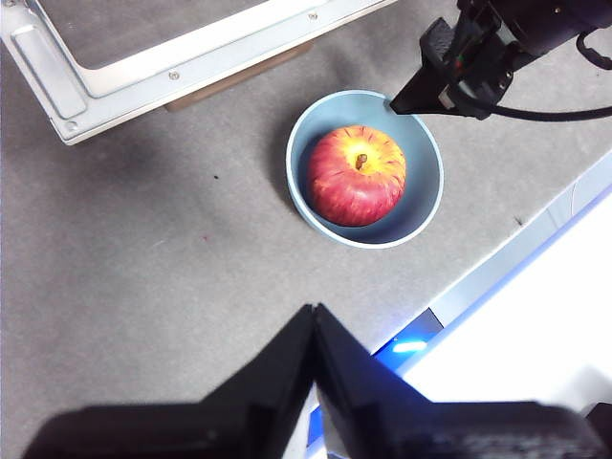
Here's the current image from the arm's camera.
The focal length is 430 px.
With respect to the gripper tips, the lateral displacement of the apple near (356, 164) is 1.1 in to the right.
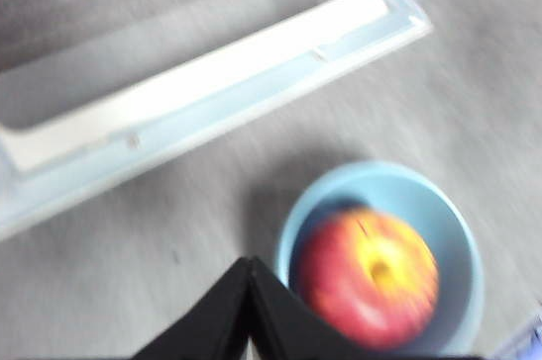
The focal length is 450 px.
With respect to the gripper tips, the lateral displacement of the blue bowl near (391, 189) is 3.4 in to the right.
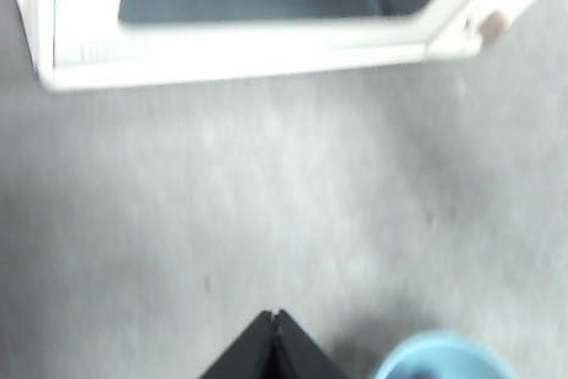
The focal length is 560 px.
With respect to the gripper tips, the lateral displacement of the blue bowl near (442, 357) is 4.3 in to the right.
